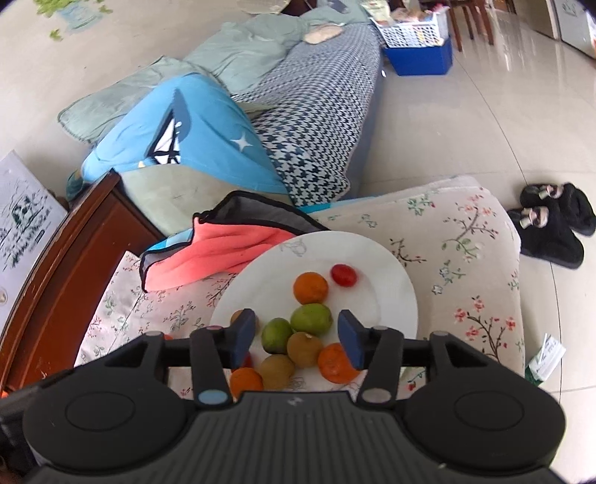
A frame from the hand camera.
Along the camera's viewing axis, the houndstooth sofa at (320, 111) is 57.5 cm out.
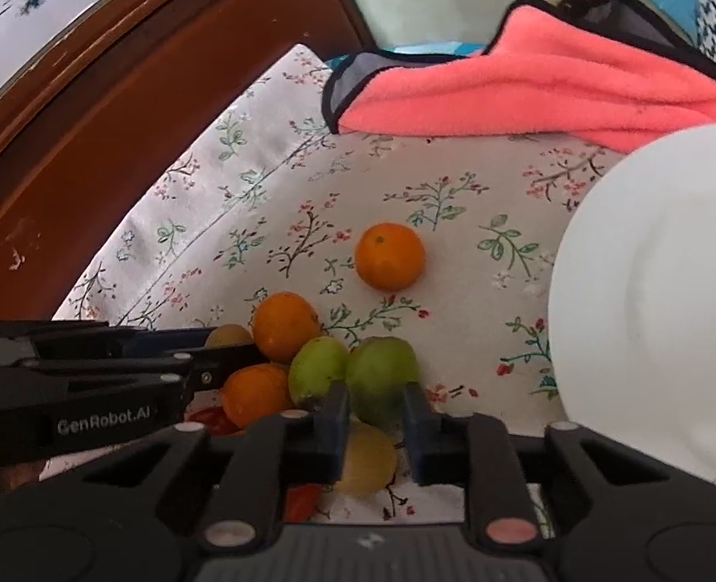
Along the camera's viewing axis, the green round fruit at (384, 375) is 16.1 cm out.
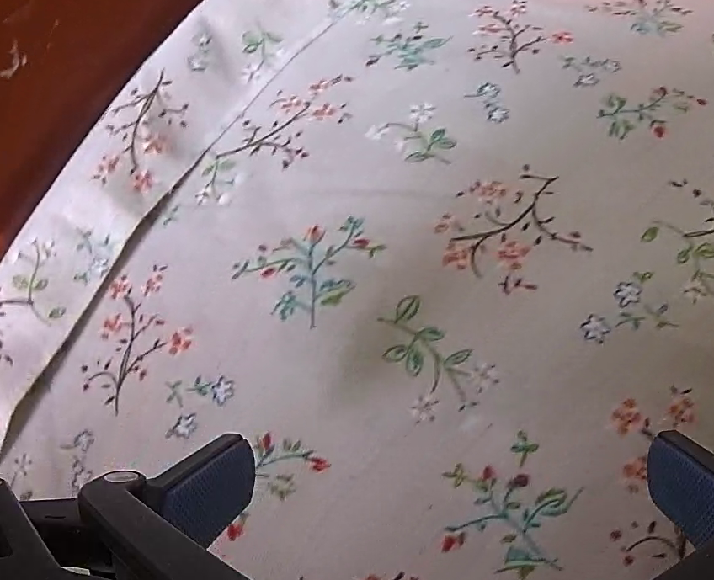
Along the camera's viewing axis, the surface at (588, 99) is 25.3 cm out.
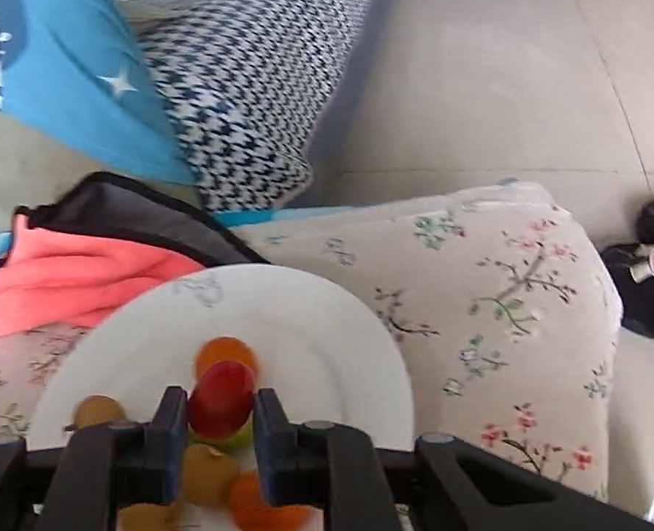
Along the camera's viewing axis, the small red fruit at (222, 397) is 13.6 cm out.
